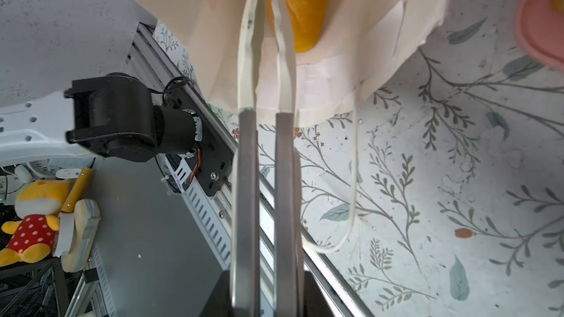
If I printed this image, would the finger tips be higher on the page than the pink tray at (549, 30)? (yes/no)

no

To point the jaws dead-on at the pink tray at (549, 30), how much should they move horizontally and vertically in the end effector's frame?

right by 7.4 in / up by 3.3 in

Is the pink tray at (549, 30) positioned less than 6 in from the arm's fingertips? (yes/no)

no

